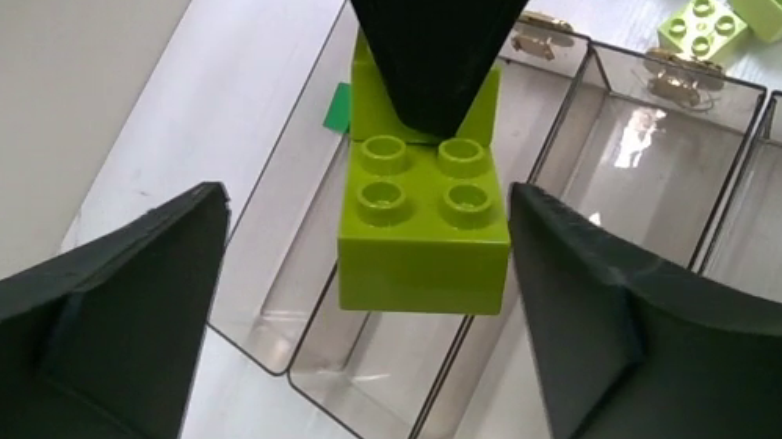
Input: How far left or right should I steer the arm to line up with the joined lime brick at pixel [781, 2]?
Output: To line the gripper up with the joined lime brick at pixel [781, 2], it needs to move 20.2 cm right.
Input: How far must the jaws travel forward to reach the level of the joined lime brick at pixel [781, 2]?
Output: In the gripper's forward direction, the gap from the tips to the joined lime brick at pixel [781, 2] measures 15.6 cm.
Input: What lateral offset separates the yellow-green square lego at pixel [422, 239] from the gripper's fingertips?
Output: Seen from the wrist camera, the yellow-green square lego at pixel [422, 239] is offset from the fingertips by 1.2 cm right.
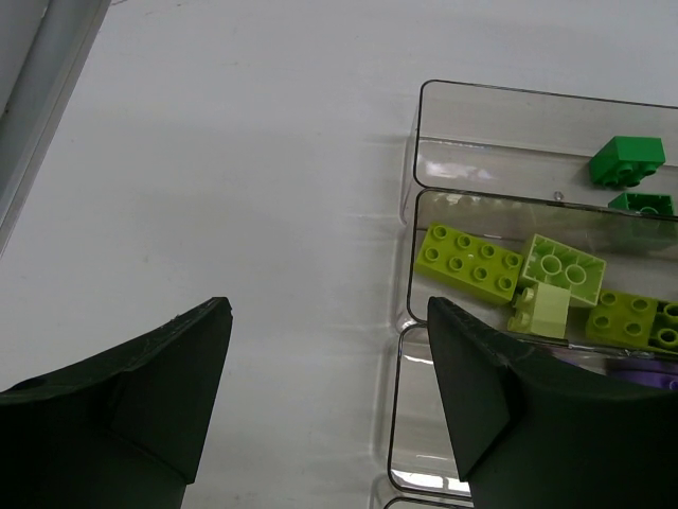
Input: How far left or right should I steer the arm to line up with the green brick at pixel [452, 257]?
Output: To line the gripper up with the green brick at pixel [452, 257], it needs to move 7.5 cm right.
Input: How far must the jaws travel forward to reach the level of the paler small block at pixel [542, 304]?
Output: In the gripper's forward direction, the gap from the tips to the paler small block at pixel [542, 304] measures 4.9 cm.
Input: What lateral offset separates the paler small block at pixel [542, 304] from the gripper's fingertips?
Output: Seen from the wrist camera, the paler small block at pixel [542, 304] is offset from the fingertips by 12.3 cm right.
